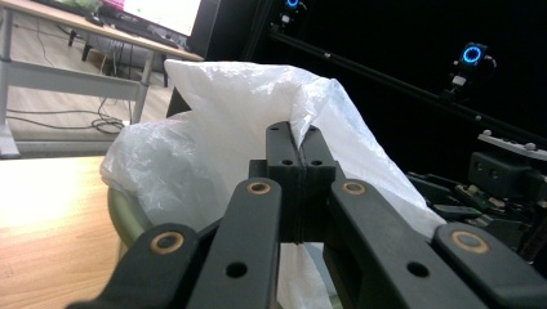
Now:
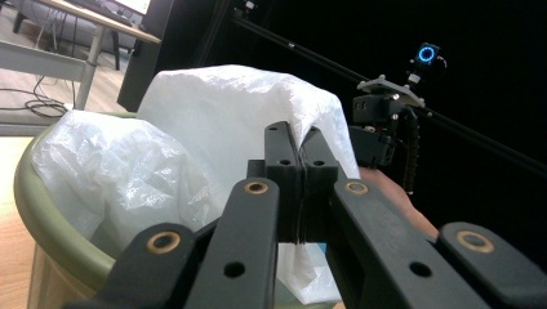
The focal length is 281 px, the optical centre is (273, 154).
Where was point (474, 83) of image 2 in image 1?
[530, 81]
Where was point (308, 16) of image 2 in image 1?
[344, 25]
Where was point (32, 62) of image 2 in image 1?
[97, 86]
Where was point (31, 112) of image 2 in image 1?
[96, 130]
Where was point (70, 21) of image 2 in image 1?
[127, 47]
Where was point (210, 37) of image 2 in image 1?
[249, 53]
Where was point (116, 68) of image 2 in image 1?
[165, 86]
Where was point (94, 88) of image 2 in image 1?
[147, 105]
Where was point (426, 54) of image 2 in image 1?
[471, 55]
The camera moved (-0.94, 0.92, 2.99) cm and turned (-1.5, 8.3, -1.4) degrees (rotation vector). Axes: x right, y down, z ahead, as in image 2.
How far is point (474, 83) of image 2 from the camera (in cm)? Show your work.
Same point in image 1: (530, 81)
Lens distortion: small
With the camera's turn undone = (530, 81) rotated by (1.5, -8.3, 1.4) degrees = (466, 87)
Parallax in x = 466 − 474 = -8 px, too small to triangulate
Estimated depth ≈ 107.0 cm
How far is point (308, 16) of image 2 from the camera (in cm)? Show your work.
Same point in image 1: (344, 25)
Lens distortion: small
With the camera's turn undone = (344, 25) rotated by (1.5, -8.3, 1.4) degrees = (306, 21)
Parallax in y = 21 − 16 = 5 px, too small to triangulate
Estimated depth ≈ 139.7 cm
